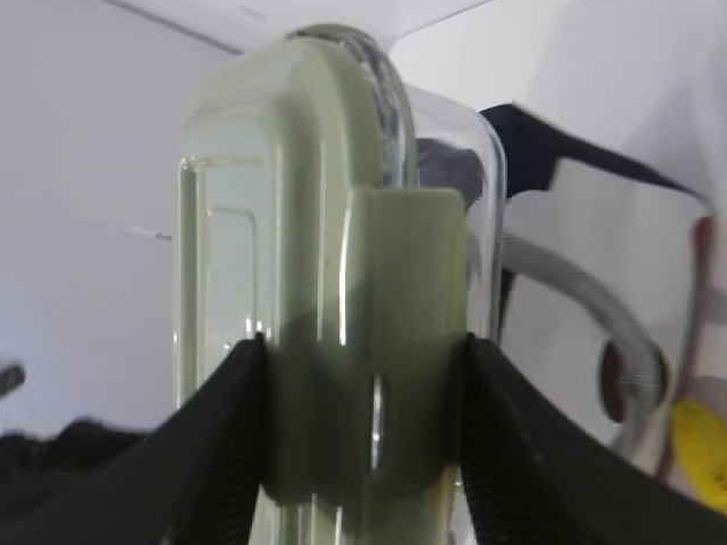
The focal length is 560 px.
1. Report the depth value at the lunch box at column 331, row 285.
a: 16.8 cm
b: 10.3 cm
b: 10.3 cm
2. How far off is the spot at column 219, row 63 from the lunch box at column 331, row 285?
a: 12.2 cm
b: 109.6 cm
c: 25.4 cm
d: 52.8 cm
b: 109.6 cm
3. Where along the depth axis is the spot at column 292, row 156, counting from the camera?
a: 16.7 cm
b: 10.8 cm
b: 10.8 cm
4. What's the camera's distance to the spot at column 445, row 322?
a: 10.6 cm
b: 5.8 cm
a: 10.6 cm
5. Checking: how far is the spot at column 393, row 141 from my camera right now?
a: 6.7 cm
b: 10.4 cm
b: 10.4 cm
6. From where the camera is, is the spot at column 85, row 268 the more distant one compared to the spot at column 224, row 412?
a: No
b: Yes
b: Yes
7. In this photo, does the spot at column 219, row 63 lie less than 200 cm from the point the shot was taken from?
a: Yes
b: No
a: Yes
